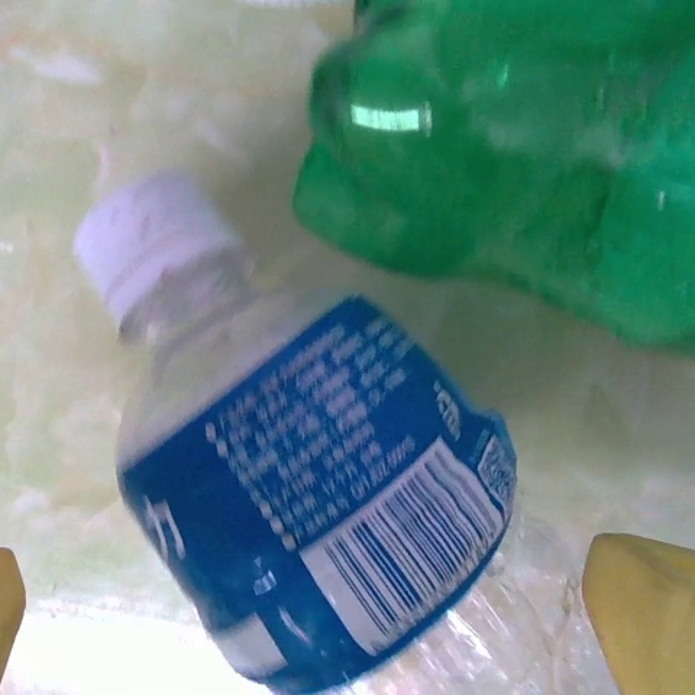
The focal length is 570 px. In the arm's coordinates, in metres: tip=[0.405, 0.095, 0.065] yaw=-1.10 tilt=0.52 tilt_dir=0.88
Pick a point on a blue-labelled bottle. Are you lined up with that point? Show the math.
Blue-labelled bottle: at (309, 507)
Spot straight below the gripper: (301, 569)
Offset right in the picture ≈ 0.005 m
Offset up in the picture ≈ 0.014 m
Picture right, in the arm's axes = (cos(yaw), sin(yaw)) = (cos(-1.10), sin(-1.10)) = (0.454, -0.891)
Picture up, in the arm's axes = (-sin(yaw), cos(yaw)) = (0.891, 0.454)
Move = offset right × picture right + offset up × picture up = 0.005 × (0.454, -0.891) + 0.014 × (0.891, 0.454) = (0.015, 0.002) m
New position = tip + move = (0.405, 0.095) + (0.015, 0.002) = (0.420, 0.097) m
Distance to move = √(0.015² + 0.002²) = 0.015 m
Lined up (within 0.02 m)? 0.015 < 0.02, so yes
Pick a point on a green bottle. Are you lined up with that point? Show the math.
Green bottle: at (548, 161)
Spot straight below the gripper: (301, 569)
Offset right in the picture ≈ 0.038 m
Offset up in the picture ≈ 0.060 m
Picture right, in the arm's axes = (cos(yaw), sin(yaw)) = (cos(-1.10), sin(-1.10)) = (0.454, -0.891)
Picture up, in the arm's axes = (-sin(yaw), cos(yaw)) = (0.891, 0.454)
Move = offset right × picture right + offset up × picture up = 0.038 × (0.454, -0.891) + 0.060 × (0.891, 0.454) = (0.071, -0.007) m
New position = tip + move = (0.405, 0.095) + (0.071, -0.007) = (0.476, 0.088) m
Distance to move = √(0.071² + (-0.007)²) = 0.071 m
Lined up (within 0.02 m)? 0.071 ≥ 0.02, so no
